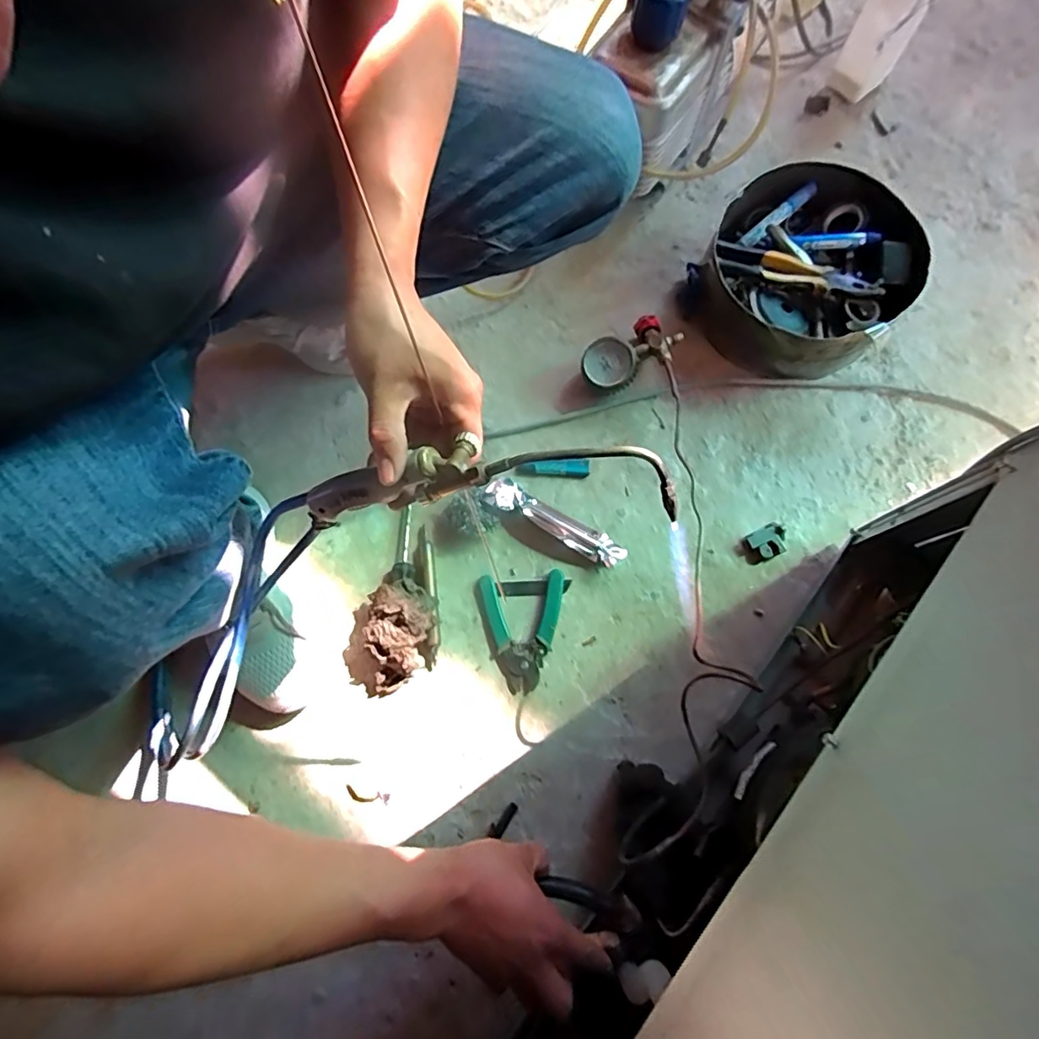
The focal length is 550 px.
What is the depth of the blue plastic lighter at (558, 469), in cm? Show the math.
Edges: (517, 469), (590, 469)
Actual span parallel to the image plane ~ 8.8 cm
Span in pixels = 590 - 517 = 73 px
Depth = focal length * actual span / span in pixels = 550 * 8.8 / 73 = 66.3 cm
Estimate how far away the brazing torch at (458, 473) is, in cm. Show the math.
Edges: (312, 487), (673, 480)
Actual span parallel to the image plane ~ 24.1 cm
Span in pixels = sqrt((673 - 312)**2 + (487 - 480)**2) = 361 px
Depth = focal length * actual span / span in pixels = 550 * 24.1 / 361 = 36.7 cm
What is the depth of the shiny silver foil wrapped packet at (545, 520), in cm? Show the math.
Edges: (480, 486), (624, 559)
Actual span parallel to the image plane ~ 18.8 cm
Span in pixels = sqrt((624 - 480)**2 + (559 - 486)**2) = 161 px
Depth = focal length * actual span / span in pixels = 550 * 18.8 / 161 = 64.2 cm
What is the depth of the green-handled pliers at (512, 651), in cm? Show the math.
Edges: (524, 580), (524, 696)
Actual span parallel to the image plane ~ 12.9 cm
Span in pixels = 696 - 580 = 116 px
Depth = focal length * actual span / span in pixels = 550 * 12.9 / 116 = 61.2 cm
